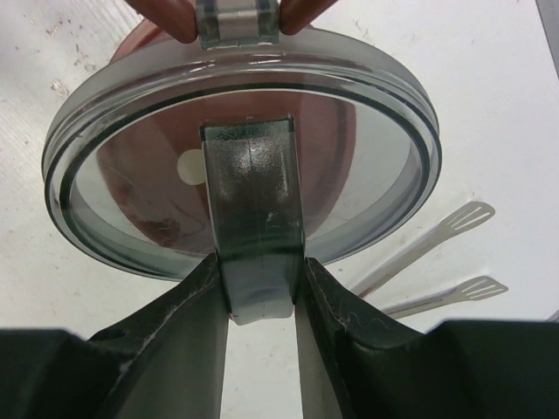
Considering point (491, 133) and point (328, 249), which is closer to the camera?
point (328, 249)

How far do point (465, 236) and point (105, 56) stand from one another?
1.526ft

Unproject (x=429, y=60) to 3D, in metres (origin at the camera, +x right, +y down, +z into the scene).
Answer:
(0.164, -0.163, 0.417)

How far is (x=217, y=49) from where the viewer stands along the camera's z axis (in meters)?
0.10

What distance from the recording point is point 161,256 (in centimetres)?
17.7

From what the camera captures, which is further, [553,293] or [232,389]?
[553,293]

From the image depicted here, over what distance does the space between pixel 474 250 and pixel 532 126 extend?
6.79 inches

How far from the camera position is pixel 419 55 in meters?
0.41

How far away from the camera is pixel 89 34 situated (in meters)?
0.32

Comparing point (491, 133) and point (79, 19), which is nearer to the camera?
point (79, 19)

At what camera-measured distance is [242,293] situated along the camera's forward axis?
0.13m

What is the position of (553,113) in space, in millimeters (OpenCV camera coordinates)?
(349, -123, 489)

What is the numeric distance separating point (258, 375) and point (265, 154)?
415mm

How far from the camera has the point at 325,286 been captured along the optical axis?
0.332 ft

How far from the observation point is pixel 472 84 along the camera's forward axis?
44.2 centimetres

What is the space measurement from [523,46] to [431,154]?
41.7 centimetres

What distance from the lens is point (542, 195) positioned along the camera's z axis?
521 millimetres
